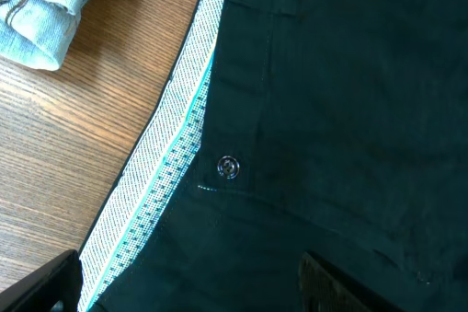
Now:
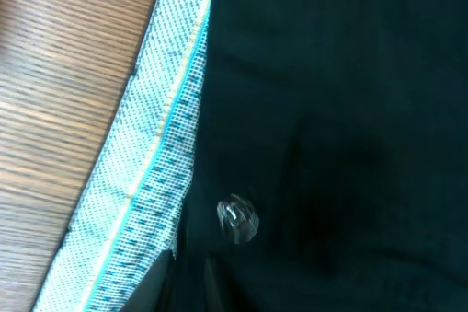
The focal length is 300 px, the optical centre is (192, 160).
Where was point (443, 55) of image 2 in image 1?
[382, 106]
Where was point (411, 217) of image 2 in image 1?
[356, 207]
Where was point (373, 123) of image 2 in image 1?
[337, 141]
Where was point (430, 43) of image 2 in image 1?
[375, 98]
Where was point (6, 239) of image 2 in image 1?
[99, 176]
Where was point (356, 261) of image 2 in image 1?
[318, 231]
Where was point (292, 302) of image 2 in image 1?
[274, 251]
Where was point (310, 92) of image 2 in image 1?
[300, 115]
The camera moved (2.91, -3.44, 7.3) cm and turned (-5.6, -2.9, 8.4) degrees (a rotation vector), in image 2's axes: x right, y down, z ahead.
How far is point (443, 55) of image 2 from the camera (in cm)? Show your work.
Match in image 1: (382, 106)
Lens distortion: small
Without the rotation = (382, 106) rotated by (5.6, 2.9, -8.4) degrees = (397, 42)
Parallax in x = 397 − 443 = -46 px
Pixels from centre = 397 − 192 = 205 px
Depth = (focal length × move right − pixels from centre × move ahead) / parallax = (300 × 2.91 − 205 × 7.3) / (-46) = (873 − 1496.5) / (-46) = -623.5 / (-46) = 13.6 cm
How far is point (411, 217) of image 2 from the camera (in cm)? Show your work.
Match in image 1: (356, 207)
Lens distortion: small
Without the rotation = (356, 207) rotated by (5.6, 2.9, -8.4) degrees = (378, 152)
Parallax in y = 152 − 217 = -65 px
Pixels from centre = 152 − 160 = -8 px
Depth = (focal length × move down − pixels from centre × move ahead) / parallax = (300 × (-3.44) − (-8) × 7.3) / (-65) = (-1032 − (-58.4)) / (-65) = -973.6 / (-65) = 15.0 cm
